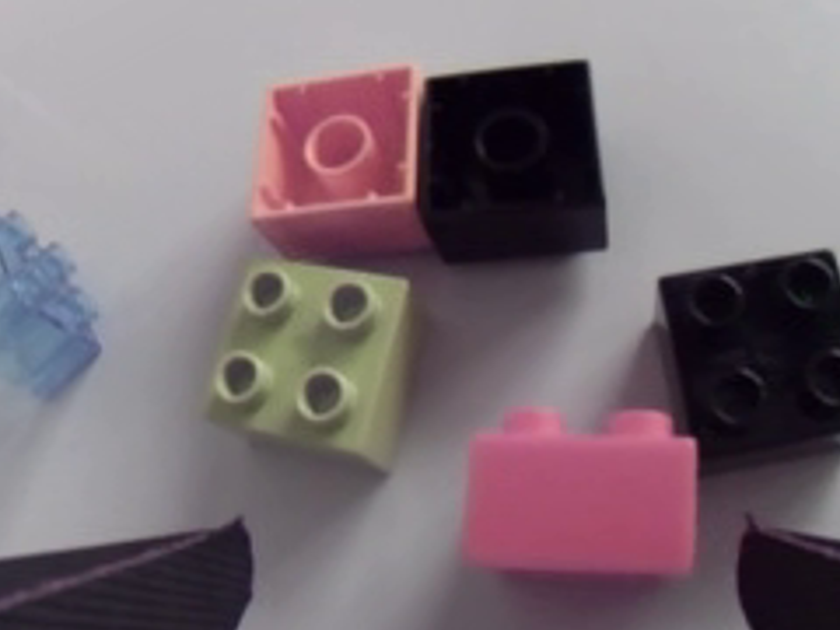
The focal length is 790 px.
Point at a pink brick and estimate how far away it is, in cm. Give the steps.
Pixel: (582, 498)
Edges: (467, 491), (694, 491)
Apparent size = 694 - 467 = 227 px
Physical size: about 3.2 cm
Distance from the camera = focal length * physical size / apparent size = 790 * 3.2 / 227 = 11.1 cm
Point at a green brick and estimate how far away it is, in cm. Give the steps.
Pixel: (320, 341)
Edges: (294, 446), (338, 270)
Apparent size = sqrt((338 - 294)^2 + (446 - 270)^2) = 181 px
Physical size: about 3.1 cm
Distance from the camera = focal length * physical size / apparent size = 790 * 3.1 / 181 = 13.5 cm
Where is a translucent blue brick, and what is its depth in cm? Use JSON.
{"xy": [22, 316], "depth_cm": 14.1}
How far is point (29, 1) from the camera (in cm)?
21.6
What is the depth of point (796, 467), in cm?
13.4
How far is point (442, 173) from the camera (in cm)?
14.0
